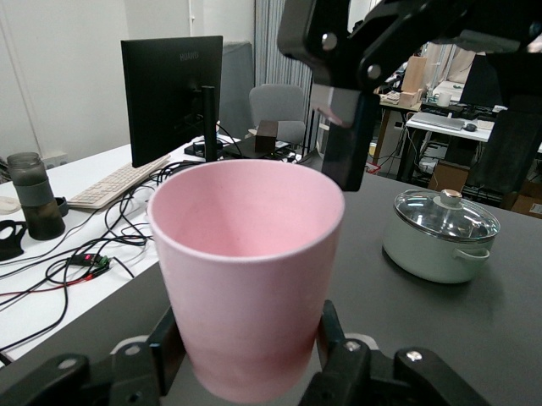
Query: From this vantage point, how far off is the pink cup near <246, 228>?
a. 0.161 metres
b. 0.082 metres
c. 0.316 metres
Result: a. 0.161 metres
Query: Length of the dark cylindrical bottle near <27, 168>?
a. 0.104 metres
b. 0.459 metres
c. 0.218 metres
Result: c. 0.218 metres
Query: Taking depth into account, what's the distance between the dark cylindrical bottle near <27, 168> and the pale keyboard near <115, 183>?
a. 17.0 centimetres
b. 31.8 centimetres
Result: b. 31.8 centimetres
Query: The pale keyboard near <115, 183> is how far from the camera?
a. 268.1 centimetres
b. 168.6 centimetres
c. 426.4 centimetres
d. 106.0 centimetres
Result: d. 106.0 centimetres
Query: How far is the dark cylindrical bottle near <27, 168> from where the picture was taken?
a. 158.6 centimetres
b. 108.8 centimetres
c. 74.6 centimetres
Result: c. 74.6 centimetres
